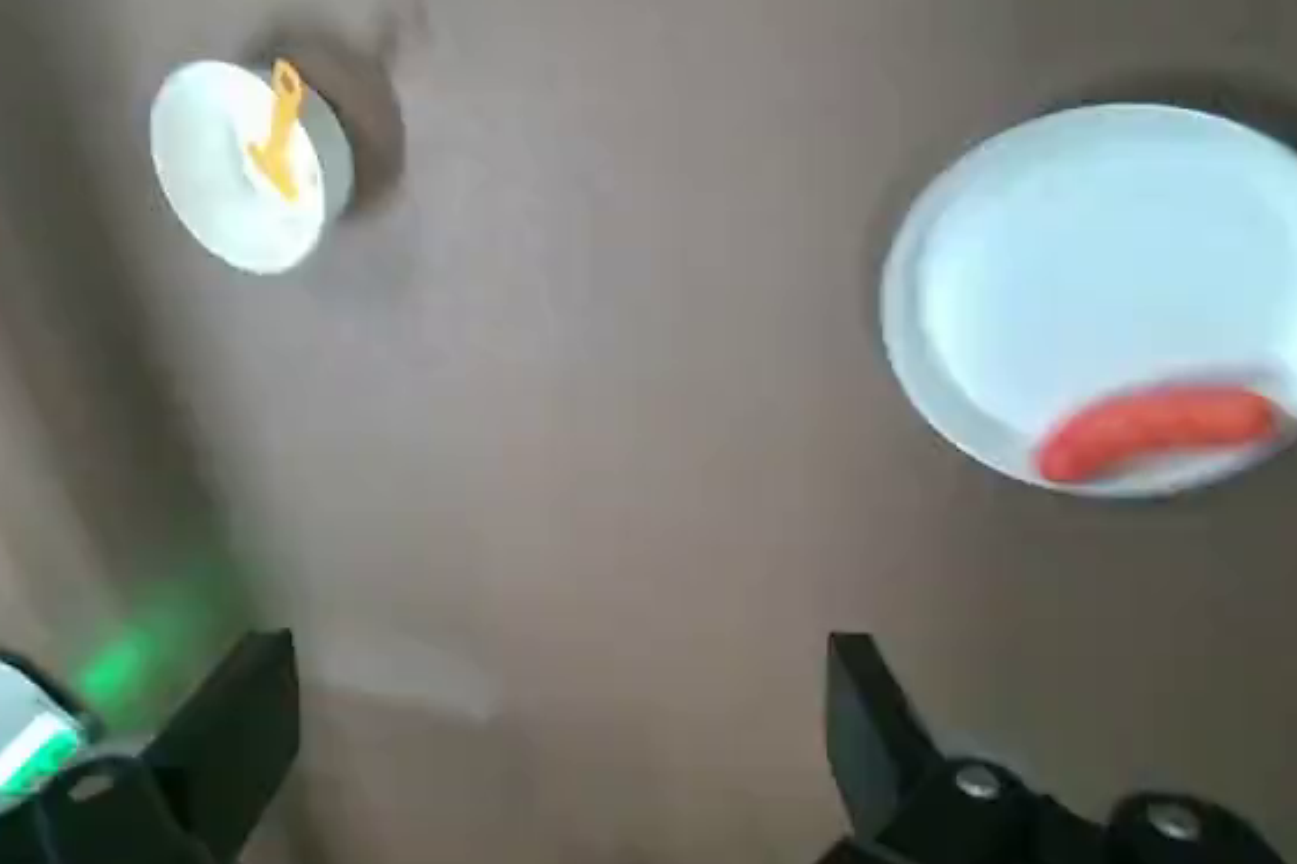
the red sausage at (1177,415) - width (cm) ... 2.6
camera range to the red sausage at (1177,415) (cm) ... 38.6
